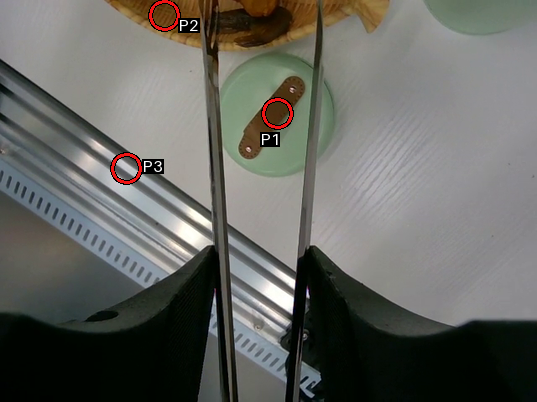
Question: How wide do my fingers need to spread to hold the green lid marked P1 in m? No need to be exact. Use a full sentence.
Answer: The green lid marked P1 has a width of 0.08 m.

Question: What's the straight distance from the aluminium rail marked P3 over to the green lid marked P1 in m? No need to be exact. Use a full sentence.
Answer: The distance from the aluminium rail marked P3 to the green lid marked P1 is 0.18 m.

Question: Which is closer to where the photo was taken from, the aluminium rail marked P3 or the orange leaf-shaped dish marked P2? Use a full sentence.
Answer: Depth-wise, of the aluminium rail marked P3 and the orange leaf-shaped dish marked P2, the nearer is the orange leaf-shaped dish.

